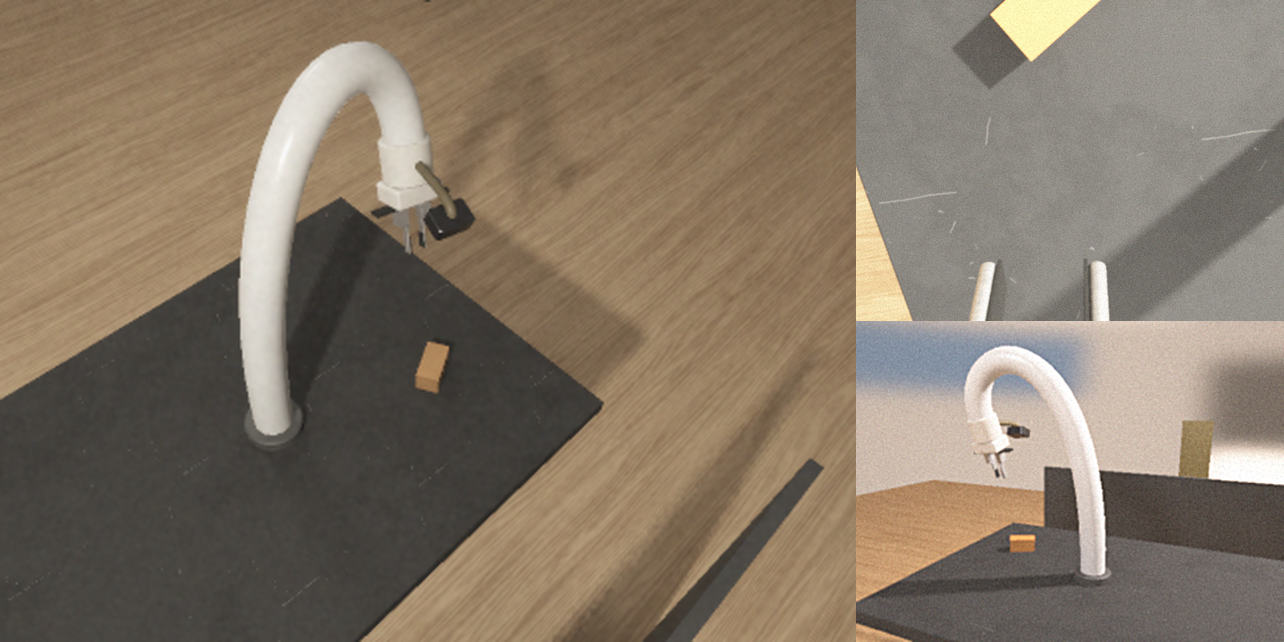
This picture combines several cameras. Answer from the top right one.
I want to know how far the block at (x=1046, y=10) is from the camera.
10.9 inches
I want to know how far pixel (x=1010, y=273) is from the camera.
14.8 inches
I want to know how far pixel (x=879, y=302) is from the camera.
52.3 inches
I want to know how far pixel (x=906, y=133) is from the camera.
13.1 inches
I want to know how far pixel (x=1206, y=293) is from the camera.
15.6 inches
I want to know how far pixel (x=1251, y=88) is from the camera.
13.4 inches
